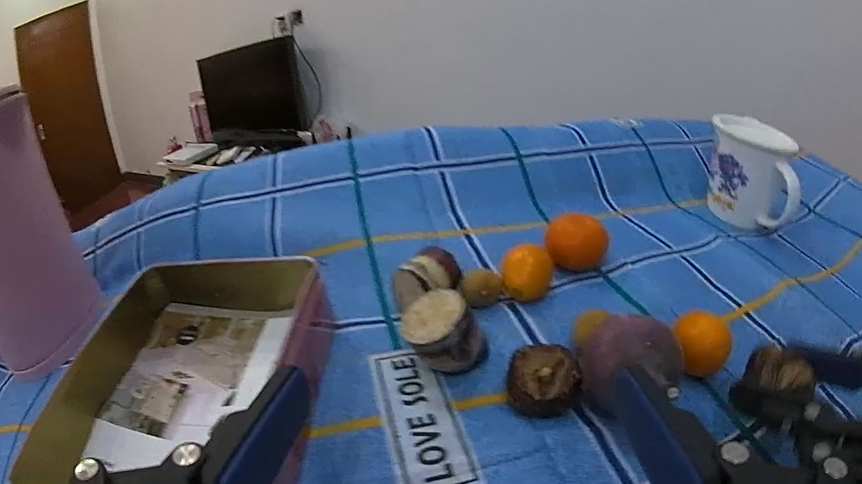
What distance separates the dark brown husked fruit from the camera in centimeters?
Its depth is about 18.3 centimetres.

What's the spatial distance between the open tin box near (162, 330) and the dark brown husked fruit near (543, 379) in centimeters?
~26.3 centimetres

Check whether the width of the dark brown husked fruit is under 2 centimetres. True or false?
False

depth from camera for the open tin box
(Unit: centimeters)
Estimated at 23.4 centimetres.

